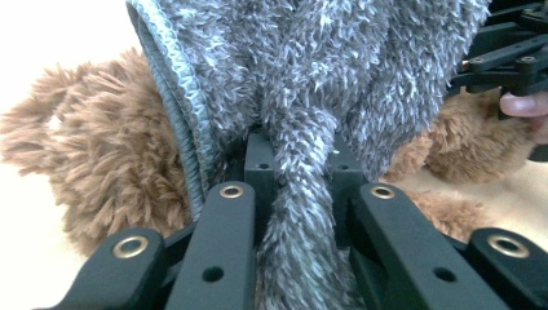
Operator: i need the depth for the grey cloth located at <304, 97>
I need it in cm. Roughly is fine. Just the number.
Robot: 9
Operator: Please estimate how far the point at <75, 289> lies from the grey cloth located at <304, 97>. I need it in cm. Roughly is fine. Just the number.
Robot: 8
Operator: Of the point at <516, 180> and the point at <376, 132>, which sits deeper in the scene?
Robot: point at <516, 180>
Operator: Can you tell how far the point at <75, 289> is from the camera (cm)? Roughly is fine. Just the number.
Robot: 5
Operator: Which of these is closer to the viewer: the point at <450, 187> or the point at <228, 97>?
Robot: point at <228, 97>
Operator: i need the depth for the point at <337, 271>
I need it in cm. Roughly is fine. Just the number.
Robot: 7
